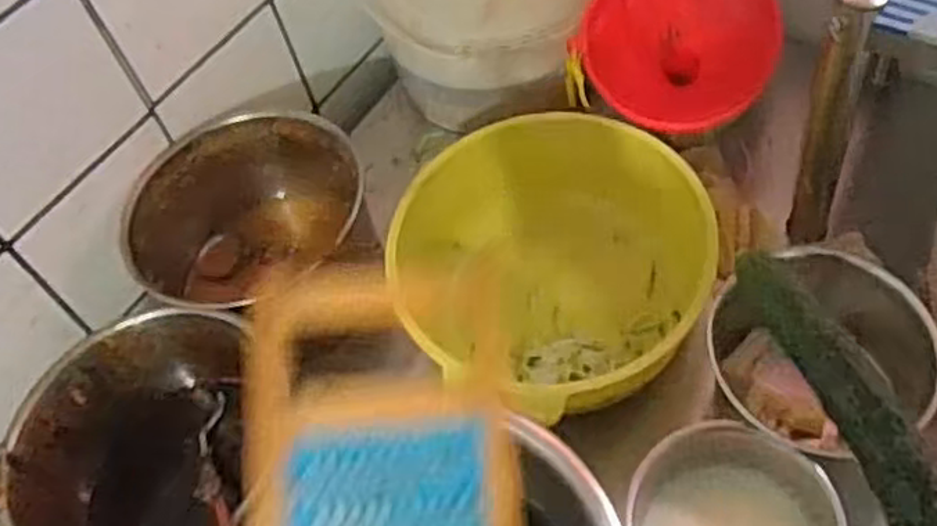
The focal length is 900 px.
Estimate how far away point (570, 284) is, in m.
0.709
